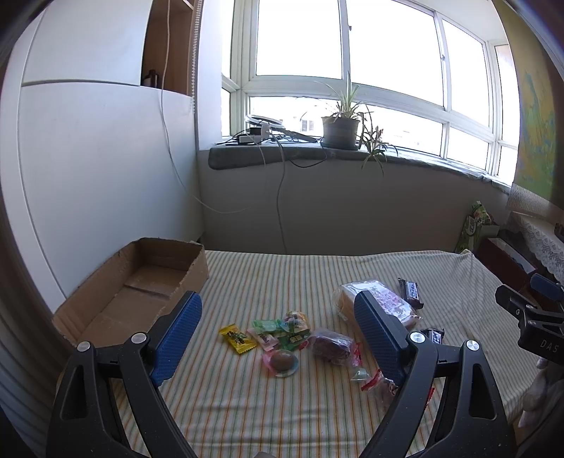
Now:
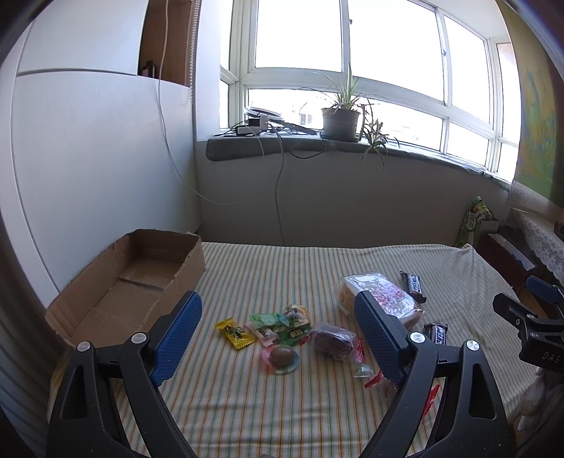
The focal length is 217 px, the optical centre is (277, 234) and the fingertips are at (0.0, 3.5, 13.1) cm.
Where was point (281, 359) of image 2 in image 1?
[281, 363]
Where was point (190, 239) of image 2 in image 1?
[194, 248]
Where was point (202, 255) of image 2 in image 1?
[205, 263]
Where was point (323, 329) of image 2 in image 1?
[322, 334]
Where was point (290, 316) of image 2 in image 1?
[290, 322]
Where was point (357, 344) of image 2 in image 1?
[354, 349]
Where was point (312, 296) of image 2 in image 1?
[312, 303]
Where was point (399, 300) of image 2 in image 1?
[396, 306]
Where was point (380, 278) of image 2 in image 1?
[378, 285]
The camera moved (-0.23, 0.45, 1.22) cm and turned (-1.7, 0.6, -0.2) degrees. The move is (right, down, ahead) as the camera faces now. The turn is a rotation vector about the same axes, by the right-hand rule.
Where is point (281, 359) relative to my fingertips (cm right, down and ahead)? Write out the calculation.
Match in image 1: (281, 363)
Lens distortion: too large to triangulate
Estimated depth ≈ 20.9 cm
Right of the camera ≈ 0.4 cm
Down from the camera ≈ 13.6 cm
Offset = (right, down, depth) - fingertips = (0.4, 13.6, 20.9) - (0.0, 3.5, 13.1) = (0.4, 10.1, 7.8) cm
Between the fingers? no
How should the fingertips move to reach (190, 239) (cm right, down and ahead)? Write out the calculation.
Match in image 1: (194, 248)
Lens distortion: small
With the camera's turn undone = (194, 248) rotated by (1.7, -0.6, 0.2) degrees = (191, 241)
Disparity in y = 241 - 239 = 2 px, too small to triangulate
Estimated depth ≈ 34.4 cm
Right of the camera ≈ -14.6 cm
Down from the camera ≈ 0.9 cm
Offset = (right, down, depth) - fingertips = (-14.6, 0.9, 34.4) - (0.0, 3.5, 13.1) = (-14.6, -2.6, 21.3) cm
Between the fingers? no
